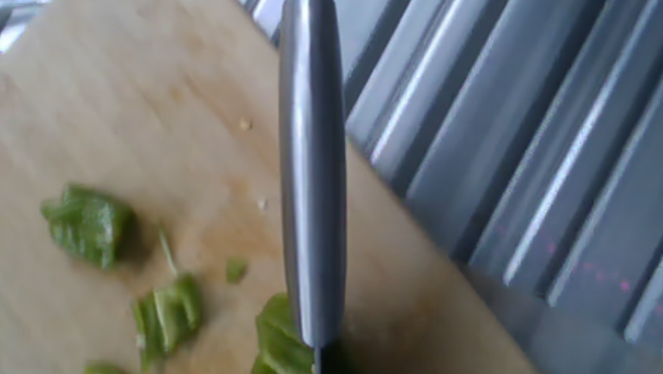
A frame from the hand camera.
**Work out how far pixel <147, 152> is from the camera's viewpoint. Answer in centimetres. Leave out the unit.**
29.7

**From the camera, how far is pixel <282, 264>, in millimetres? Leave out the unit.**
295

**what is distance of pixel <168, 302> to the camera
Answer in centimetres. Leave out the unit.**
28.4

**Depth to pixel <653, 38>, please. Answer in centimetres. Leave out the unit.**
31.9

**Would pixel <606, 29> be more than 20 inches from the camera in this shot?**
No.

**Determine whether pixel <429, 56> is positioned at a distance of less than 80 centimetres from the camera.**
Yes.

